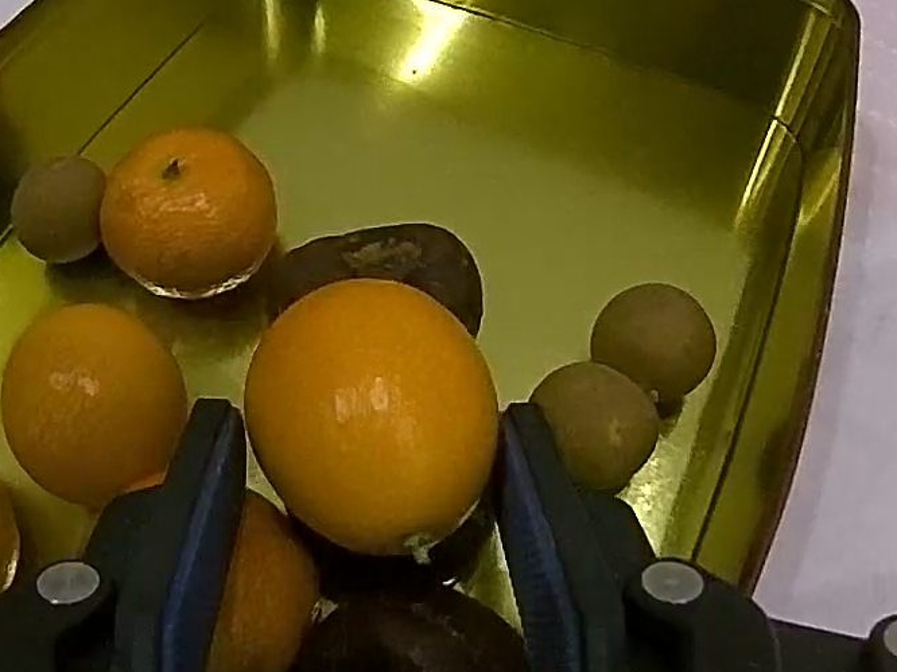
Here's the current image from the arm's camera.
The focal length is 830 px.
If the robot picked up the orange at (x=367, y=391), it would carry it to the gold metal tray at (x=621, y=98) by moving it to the right in the frame.
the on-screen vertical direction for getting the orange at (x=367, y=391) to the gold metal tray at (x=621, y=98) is up
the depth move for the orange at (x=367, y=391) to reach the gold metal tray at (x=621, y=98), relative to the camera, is farther
